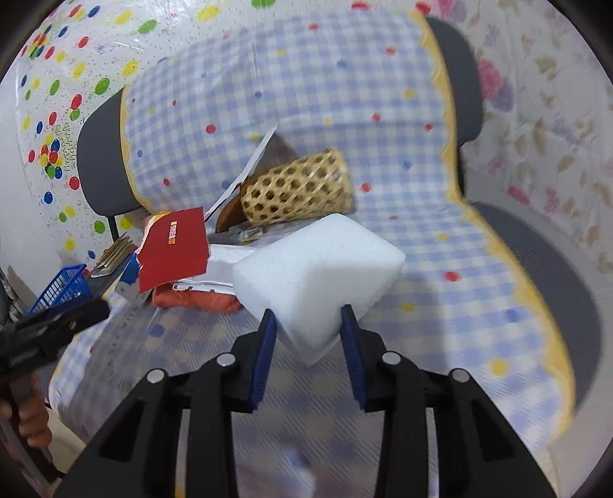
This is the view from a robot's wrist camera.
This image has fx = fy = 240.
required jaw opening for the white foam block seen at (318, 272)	6.9 cm
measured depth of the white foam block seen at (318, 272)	13.1 cm
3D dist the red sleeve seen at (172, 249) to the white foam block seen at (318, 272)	16.2 cm
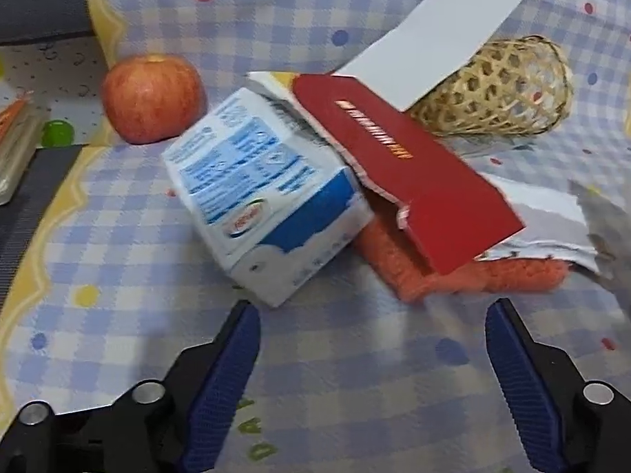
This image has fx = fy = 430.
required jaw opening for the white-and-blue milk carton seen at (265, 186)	6.9 cm
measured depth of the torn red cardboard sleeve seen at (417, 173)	19.1 cm
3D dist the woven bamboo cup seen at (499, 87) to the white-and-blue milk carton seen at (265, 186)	19.5 cm
